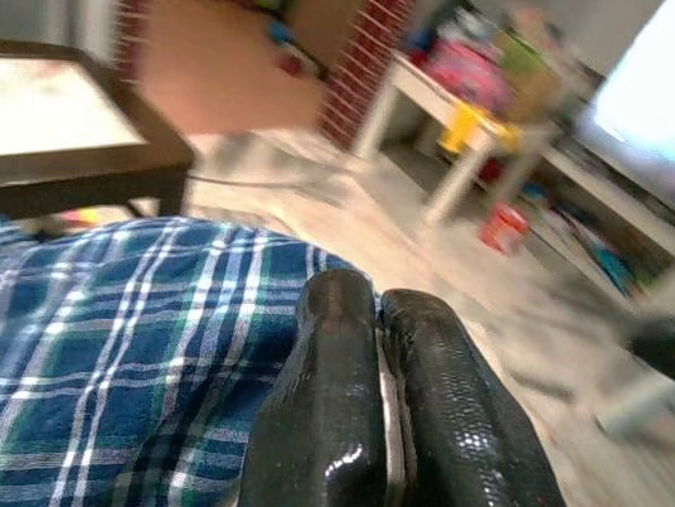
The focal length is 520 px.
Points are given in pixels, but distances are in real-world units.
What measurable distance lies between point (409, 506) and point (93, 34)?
1199mm

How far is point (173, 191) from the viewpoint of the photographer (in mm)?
831

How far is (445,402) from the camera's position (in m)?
0.061

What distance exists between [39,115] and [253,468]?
870 mm

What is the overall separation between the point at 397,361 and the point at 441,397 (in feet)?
0.043

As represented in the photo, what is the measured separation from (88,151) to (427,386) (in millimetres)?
800

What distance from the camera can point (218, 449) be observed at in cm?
11.8

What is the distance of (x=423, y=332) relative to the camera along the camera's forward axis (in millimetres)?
74

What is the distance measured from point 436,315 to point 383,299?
19mm

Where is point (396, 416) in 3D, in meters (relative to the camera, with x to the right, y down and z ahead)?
(0.008, 0.022, 0.068)

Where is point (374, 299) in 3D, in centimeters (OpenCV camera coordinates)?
(0.6, 0.8, 9.1)

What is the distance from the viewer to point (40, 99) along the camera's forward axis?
805 millimetres

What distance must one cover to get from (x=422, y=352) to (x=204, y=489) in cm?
7.5

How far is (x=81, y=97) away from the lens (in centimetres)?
84.2

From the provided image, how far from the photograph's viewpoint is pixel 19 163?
68.2 centimetres

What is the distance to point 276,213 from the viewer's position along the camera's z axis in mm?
1498

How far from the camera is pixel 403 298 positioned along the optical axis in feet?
0.291

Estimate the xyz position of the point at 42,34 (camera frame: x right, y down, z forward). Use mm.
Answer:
(-568, -420, 996)
